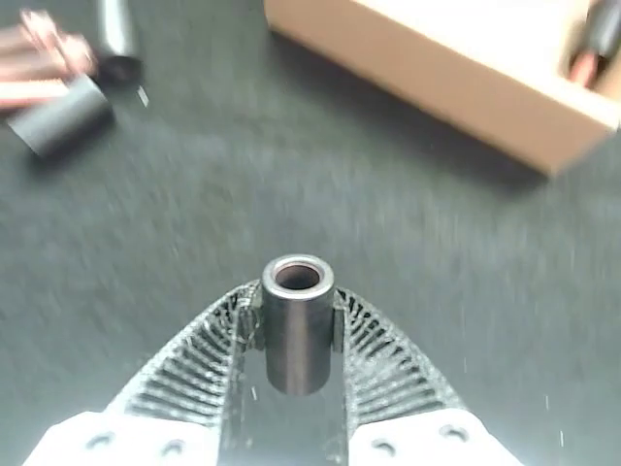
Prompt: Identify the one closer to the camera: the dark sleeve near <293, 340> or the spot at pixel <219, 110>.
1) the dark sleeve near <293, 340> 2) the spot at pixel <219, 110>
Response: 1

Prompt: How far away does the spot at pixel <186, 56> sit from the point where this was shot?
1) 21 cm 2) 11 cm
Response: 1

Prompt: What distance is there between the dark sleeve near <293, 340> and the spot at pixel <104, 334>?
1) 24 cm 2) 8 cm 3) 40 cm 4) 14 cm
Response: 2

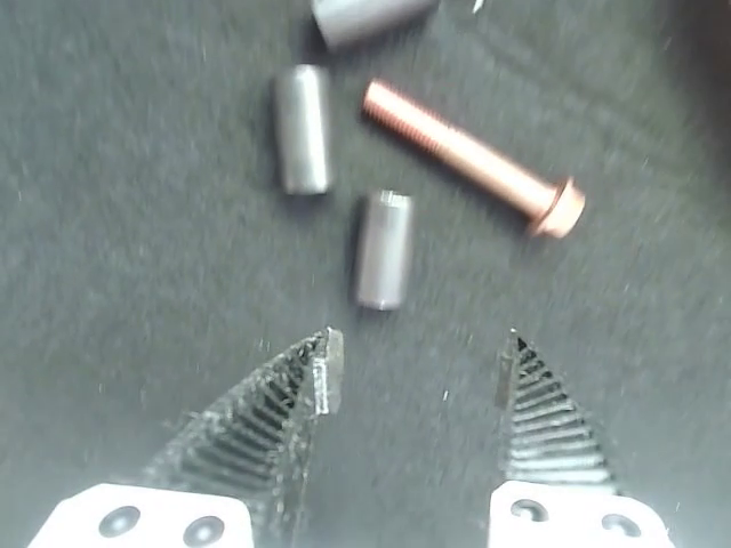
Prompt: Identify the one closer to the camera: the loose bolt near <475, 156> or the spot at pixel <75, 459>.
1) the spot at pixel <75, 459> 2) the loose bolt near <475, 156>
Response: 2

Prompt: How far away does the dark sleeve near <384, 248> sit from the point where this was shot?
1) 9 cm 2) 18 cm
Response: 2

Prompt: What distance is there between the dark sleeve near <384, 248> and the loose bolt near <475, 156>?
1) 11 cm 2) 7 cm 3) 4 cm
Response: 3

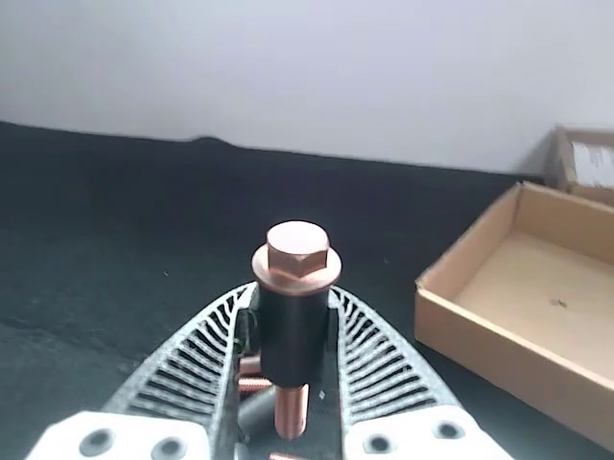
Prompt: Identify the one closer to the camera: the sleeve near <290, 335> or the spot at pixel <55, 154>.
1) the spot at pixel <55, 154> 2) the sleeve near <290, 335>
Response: 2

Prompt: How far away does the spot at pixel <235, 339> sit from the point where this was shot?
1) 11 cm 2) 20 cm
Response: 1

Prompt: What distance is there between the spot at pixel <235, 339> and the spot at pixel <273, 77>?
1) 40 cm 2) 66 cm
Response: 1

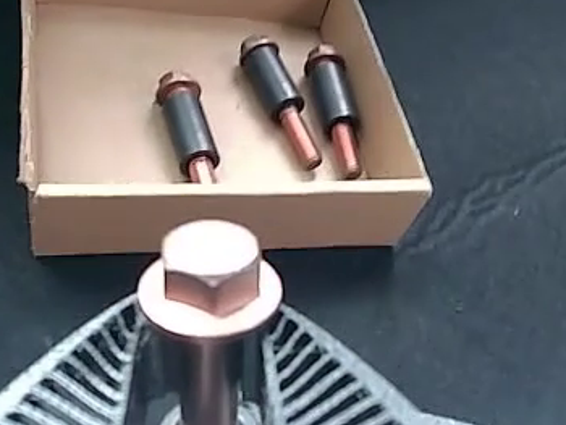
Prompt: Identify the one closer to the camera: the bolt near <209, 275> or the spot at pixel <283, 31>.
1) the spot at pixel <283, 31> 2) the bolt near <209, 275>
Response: 2

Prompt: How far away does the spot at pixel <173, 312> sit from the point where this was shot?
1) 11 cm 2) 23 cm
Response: 1

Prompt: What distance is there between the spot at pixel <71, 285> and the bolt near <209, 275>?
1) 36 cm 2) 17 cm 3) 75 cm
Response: 2

